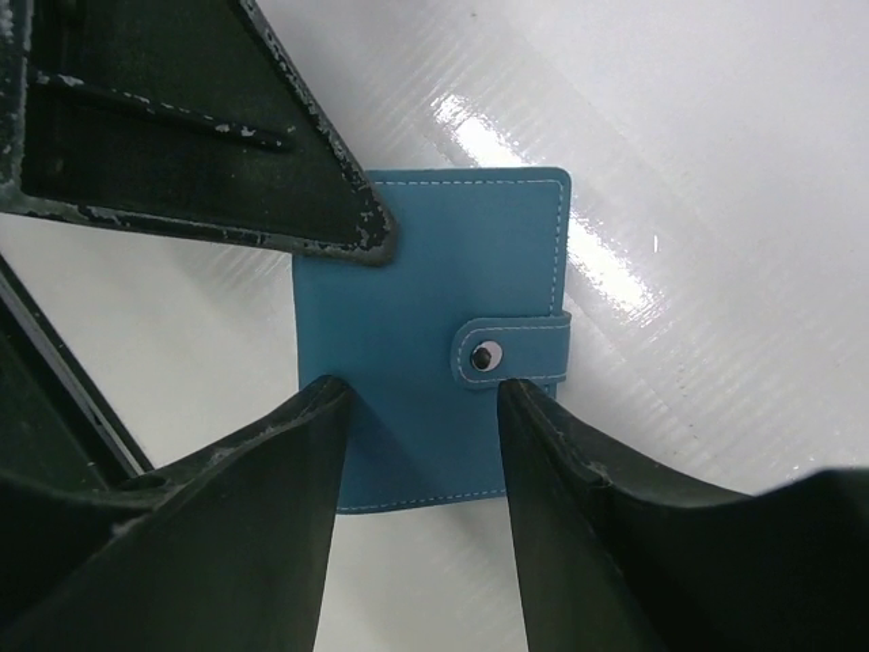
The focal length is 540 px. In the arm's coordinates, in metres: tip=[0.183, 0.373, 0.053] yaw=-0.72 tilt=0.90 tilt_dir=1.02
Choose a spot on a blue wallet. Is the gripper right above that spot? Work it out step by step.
Blue wallet: pixel (424, 332)
Spot straight below the gripper: (423, 388)
Error right in the picture: about 0.001 m
Error up in the picture: about 0.016 m
Picture right, in the arm's axes = (cos(yaw), sin(yaw)) = (cos(-0.72), sin(-0.72)) = (0.752, -0.659)
Picture up, in the arm's axes = (-sin(yaw), cos(yaw)) = (0.659, 0.752)
Move = error right * picture right + error up * picture up = 0.001 * (0.752, -0.659) + 0.016 * (0.659, 0.752) = (0.011, 0.011) m
Target = tip + move = (0.183, 0.373) + (0.011, 0.011) = (0.194, 0.384) m
Length of the move = sqrt(0.011^2 + 0.011^2) = 0.016 m
Lined up (within 0.02 m)? 0.016 < 0.02, so yes
